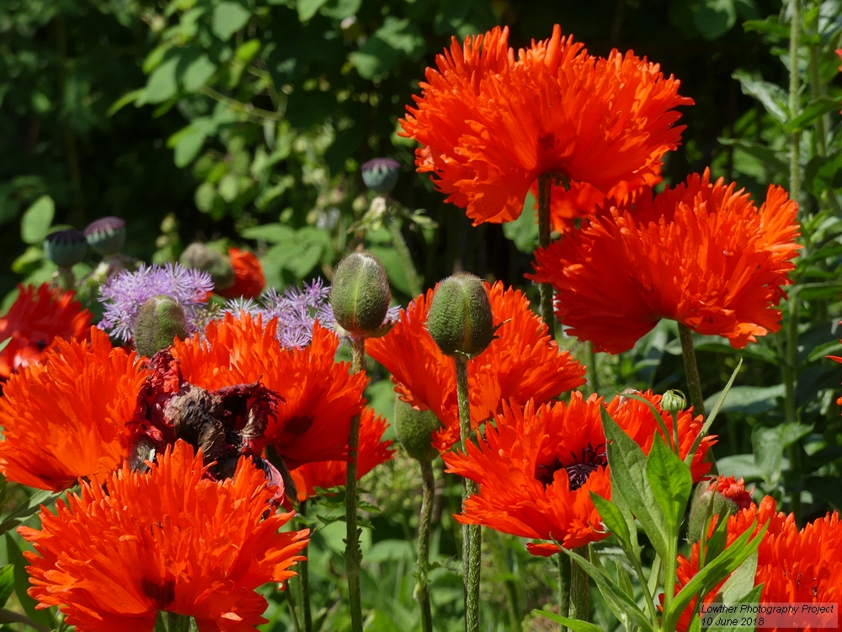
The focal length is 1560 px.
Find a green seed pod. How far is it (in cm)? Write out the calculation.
Location: (360, 294)
Opposite edges: (359, 252), (360, 335)
Span in the image = sqrt((360 - 359)^2 + (335 - 252)^2) = 83 px
Physical span: about 3.5 cm
Depth = focal length * physical span / span in the image = 1560 * 3.5 / 83 = 65.8 cm
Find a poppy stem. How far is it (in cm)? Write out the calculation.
Location: (545, 243)
Opposite edges: (543, 175), (551, 337)
Span in the image = sqrt((551 - 543)^2 + (337 - 175)^2) = 162 px
Physical span: about 7.3 cm
Depth = focal length * physical span / span in the image = 1560 * 7.3 / 162 = 70.3 cm
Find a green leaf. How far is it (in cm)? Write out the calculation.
Location: (633, 482)
Opposite edges: (603, 408), (663, 556)
Span in the image = sqrt((663 - 603)^2 + (556 - 408)^2) = 160 px
Physical span: about 5.8 cm
Depth = focal length * physical span / span in the image = 1560 * 5.8 / 160 = 56.5 cm
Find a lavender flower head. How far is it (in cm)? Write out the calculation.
Location: (148, 287)
Opposite edges: (104, 305), (212, 283)
Span in the image = sqrt((212 - 104)^2 + (305 - 283)^2) = 110 px
Physical span: about 5.5 cm
Depth = focal length * physical span / span in the image = 1560 * 5.5 / 110 = 78.0 cm
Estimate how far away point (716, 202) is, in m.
0.689
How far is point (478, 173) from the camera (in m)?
0.679
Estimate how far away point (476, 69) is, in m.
0.697
